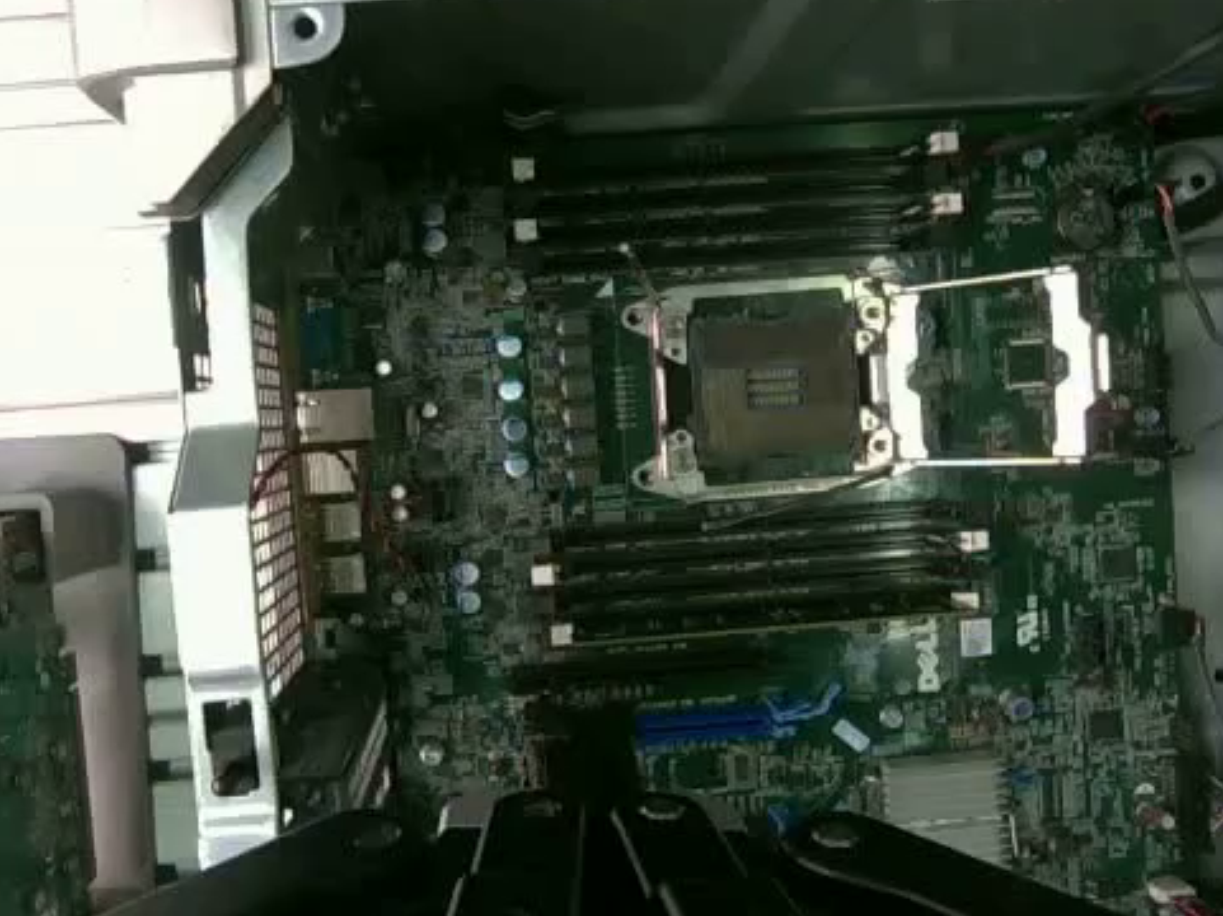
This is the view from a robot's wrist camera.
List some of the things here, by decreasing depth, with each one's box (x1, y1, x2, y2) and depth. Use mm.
green computer motherboard: [297, 117, 1198, 913], 353 mm
silver metal heatsink: [882, 753, 1012, 865], 350 mm

